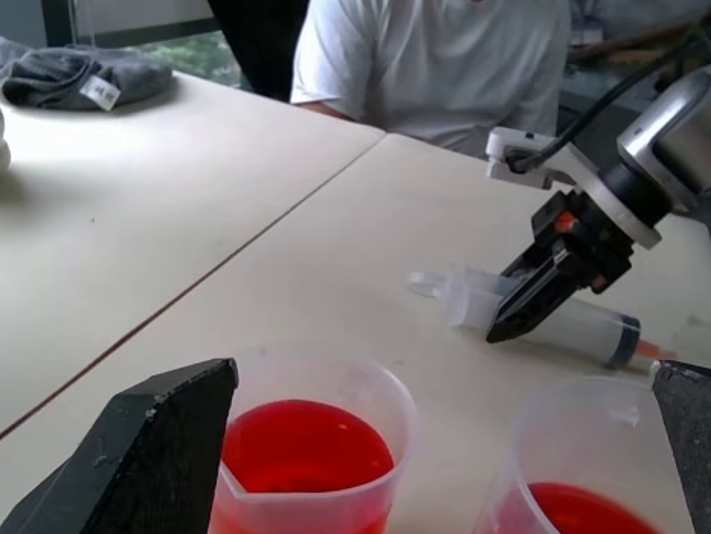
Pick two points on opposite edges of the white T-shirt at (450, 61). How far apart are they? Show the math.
Real size ≈ 46.3 cm
Edges: (295, 61), (563, 61)
Apparent size = 563 − 295 = 268 px
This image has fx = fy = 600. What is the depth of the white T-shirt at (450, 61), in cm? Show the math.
Depth = focal length × real size ÷ apparent size = 600 × 46.3 ÷ 268 = 103.7 cm
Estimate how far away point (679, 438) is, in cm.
9.2
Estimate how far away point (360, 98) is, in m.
0.990
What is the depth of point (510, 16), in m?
0.964
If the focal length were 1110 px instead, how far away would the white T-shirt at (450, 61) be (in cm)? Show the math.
Depth = focal length × real size ÷ apparent size = 1110 × 46.3 ÷ 268 = 191.8 cm
